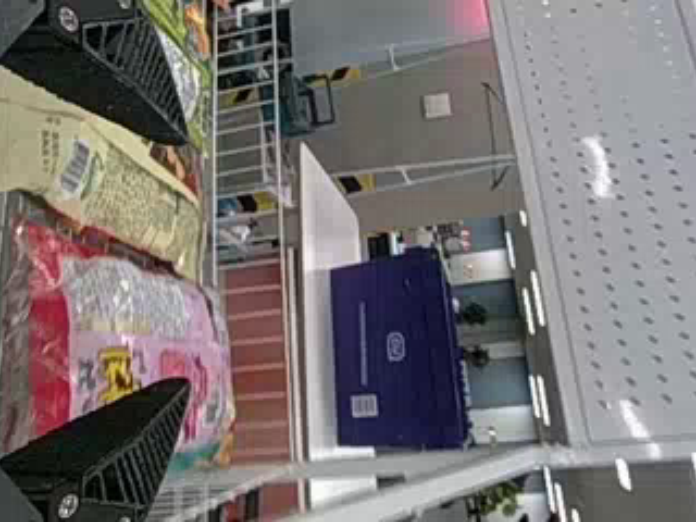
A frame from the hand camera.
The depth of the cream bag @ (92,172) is 32 cm.
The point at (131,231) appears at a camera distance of 37 cm.
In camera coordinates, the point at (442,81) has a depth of 232 cm.
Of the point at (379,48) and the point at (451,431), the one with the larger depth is the point at (379,48).
